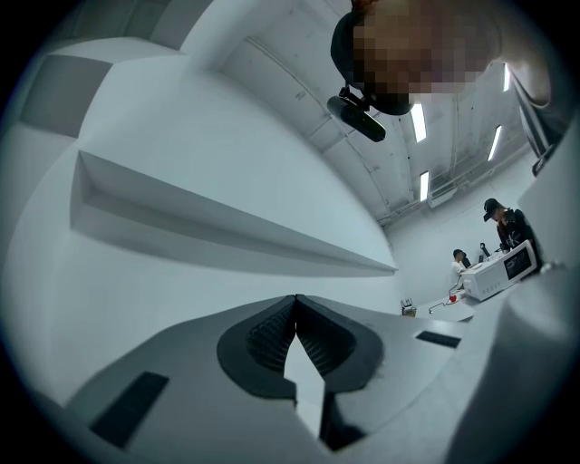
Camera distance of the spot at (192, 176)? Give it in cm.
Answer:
Roughly 31.3 centimeters.
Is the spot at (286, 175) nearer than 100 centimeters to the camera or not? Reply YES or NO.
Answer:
YES
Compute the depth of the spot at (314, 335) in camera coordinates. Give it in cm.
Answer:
That's 8.1 centimeters.
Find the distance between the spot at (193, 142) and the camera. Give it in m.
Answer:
It's about 0.351 meters away.
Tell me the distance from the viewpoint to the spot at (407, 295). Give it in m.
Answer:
Maybe 3.124 meters.
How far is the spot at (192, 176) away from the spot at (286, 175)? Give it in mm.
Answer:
My estimate is 493 millimeters.
